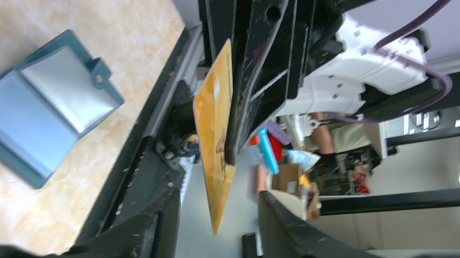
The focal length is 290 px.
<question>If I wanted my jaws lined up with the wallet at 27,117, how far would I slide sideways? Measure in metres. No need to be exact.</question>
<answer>Left: 0.20m</answer>
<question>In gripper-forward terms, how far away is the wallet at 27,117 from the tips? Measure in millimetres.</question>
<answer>Approx. 144mm</answer>
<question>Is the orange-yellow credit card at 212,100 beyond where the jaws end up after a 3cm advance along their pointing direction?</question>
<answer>Nope</answer>
